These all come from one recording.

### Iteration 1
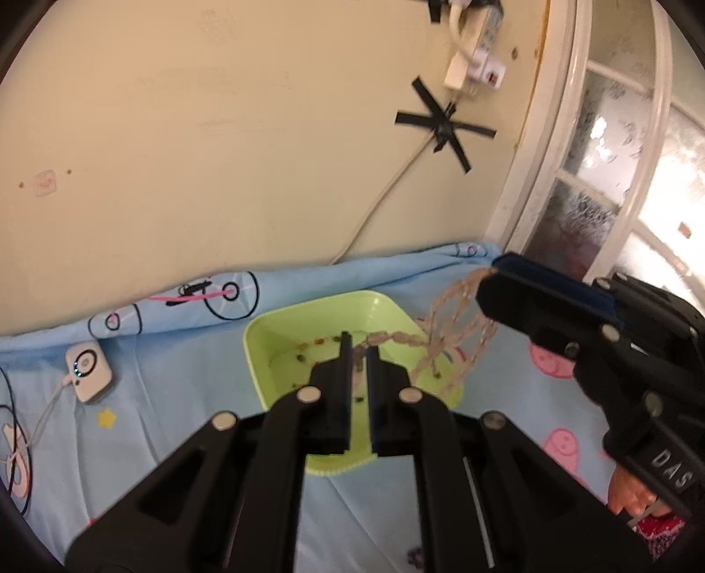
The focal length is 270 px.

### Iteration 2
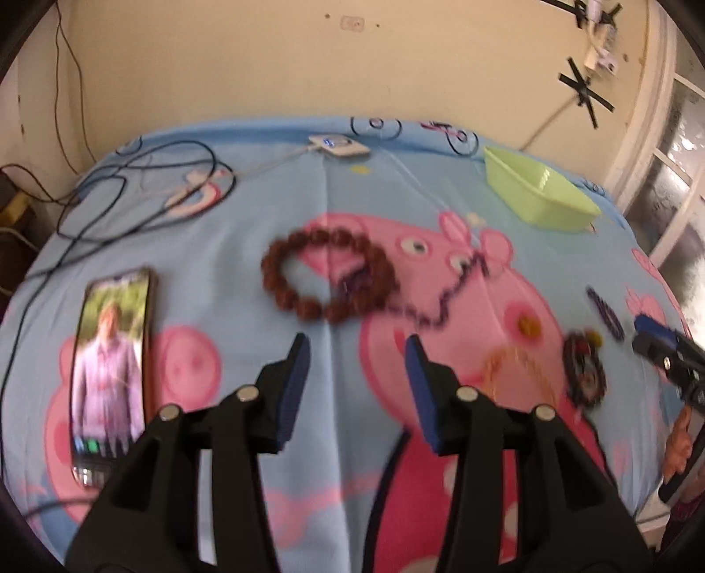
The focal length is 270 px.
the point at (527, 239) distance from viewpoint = 27.6 cm
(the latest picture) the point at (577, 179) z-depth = 46.4 cm
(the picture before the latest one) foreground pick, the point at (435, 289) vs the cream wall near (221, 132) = the cream wall near (221, 132)
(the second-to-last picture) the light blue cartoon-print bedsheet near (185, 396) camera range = 21.7 cm
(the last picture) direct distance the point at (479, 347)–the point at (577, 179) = 61.8 cm
